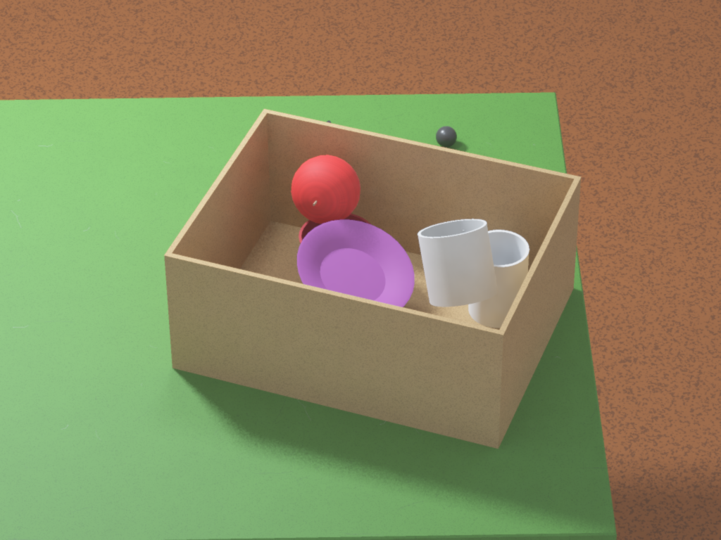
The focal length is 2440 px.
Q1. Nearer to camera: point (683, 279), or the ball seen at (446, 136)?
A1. ball seen at (446, 136)

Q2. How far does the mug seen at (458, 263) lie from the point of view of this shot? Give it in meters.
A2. 2.74

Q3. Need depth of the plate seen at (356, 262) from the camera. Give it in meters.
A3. 2.87

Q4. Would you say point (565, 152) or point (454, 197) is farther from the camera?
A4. point (565, 152)

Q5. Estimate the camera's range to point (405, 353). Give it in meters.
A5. 2.71

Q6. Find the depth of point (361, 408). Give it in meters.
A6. 2.78

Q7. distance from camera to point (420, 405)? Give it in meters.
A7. 2.75

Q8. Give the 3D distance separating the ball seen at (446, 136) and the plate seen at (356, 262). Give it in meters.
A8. 0.36

